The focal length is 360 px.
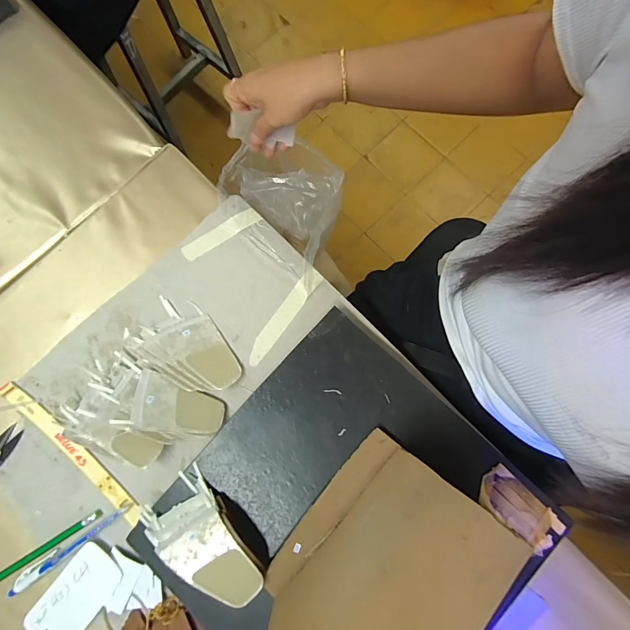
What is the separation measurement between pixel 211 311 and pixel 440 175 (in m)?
1.118

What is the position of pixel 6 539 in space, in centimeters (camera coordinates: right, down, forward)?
(-30.9, 22.5, 35.7)

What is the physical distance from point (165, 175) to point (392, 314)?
320 millimetres

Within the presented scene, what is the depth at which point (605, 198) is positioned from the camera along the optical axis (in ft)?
0.516

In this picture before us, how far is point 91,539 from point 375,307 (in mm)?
400

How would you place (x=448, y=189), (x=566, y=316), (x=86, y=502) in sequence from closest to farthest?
(x=566, y=316)
(x=86, y=502)
(x=448, y=189)

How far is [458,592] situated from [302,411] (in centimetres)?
18.8

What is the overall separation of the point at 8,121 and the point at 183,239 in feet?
0.952

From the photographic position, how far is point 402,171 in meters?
1.263

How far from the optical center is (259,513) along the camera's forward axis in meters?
0.346

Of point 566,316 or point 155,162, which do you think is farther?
point 155,162

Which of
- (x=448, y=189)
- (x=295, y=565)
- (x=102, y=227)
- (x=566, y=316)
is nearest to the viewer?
(x=566, y=316)

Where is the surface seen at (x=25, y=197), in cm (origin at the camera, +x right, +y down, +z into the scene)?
(-35.4, -14.3, 43.6)

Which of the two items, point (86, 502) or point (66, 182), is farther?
point (66, 182)

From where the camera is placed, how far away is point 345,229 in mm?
1173

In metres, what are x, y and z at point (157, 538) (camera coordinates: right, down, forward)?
(-0.142, 0.202, 0.322)

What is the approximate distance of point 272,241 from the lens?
0.411 meters

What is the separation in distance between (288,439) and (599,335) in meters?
0.270

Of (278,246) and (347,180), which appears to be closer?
(278,246)

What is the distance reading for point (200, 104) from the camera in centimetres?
125.3

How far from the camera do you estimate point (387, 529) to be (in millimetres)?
252

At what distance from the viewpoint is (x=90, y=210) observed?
0.427m

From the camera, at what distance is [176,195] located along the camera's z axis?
0.420 metres
